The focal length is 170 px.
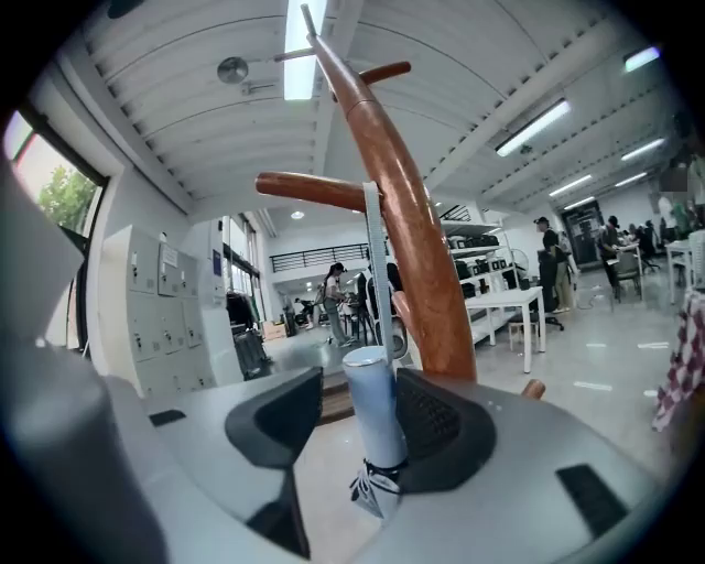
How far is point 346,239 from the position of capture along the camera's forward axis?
571.4cm

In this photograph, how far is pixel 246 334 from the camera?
2245mm

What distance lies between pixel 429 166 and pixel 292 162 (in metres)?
2.134

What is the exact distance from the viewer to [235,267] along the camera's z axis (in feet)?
13.317

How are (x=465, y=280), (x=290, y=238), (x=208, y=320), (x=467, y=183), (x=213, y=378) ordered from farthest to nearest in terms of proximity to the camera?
(x=290, y=238), (x=467, y=183), (x=465, y=280), (x=208, y=320), (x=213, y=378)

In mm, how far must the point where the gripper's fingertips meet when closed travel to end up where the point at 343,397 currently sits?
1921

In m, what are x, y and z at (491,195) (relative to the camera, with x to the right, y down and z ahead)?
(3.195, -2.135, 2.993)

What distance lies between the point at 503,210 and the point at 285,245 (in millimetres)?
6658

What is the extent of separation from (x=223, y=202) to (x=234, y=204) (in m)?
0.191

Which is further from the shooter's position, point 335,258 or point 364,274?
point 335,258

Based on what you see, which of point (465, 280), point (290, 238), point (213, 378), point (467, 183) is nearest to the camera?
point (213, 378)

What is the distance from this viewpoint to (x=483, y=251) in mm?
2412

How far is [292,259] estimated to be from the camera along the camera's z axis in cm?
527.1

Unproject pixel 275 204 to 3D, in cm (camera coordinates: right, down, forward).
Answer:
(-114.4, -117.3, 211.7)

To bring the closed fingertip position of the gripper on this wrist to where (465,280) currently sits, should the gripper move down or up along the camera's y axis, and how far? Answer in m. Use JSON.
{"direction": "up", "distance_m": 0.136}

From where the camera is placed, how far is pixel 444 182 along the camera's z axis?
273.6cm

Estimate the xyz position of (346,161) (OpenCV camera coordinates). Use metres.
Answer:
(-0.132, -1.742, 2.009)

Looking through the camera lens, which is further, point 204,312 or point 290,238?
point 290,238

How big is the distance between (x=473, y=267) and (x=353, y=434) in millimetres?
2651

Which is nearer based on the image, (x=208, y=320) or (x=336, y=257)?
(x=208, y=320)

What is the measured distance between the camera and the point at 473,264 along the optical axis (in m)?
2.264

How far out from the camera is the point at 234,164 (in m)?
1.506

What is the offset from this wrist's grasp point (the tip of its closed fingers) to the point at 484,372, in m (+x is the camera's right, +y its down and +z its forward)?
(1.407, 0.895, 1.329)

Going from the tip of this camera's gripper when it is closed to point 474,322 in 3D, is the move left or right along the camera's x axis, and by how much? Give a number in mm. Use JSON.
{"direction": "right", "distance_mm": 2256}

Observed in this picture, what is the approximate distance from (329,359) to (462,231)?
3001mm

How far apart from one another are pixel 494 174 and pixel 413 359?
12.680 ft

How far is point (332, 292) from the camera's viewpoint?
9.467ft
